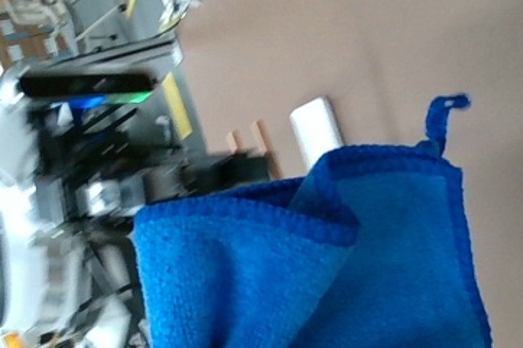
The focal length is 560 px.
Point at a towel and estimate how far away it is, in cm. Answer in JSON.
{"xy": [315, 309], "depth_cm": 15.4}
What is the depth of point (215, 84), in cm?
121.9
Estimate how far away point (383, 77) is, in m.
0.698
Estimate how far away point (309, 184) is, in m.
0.150
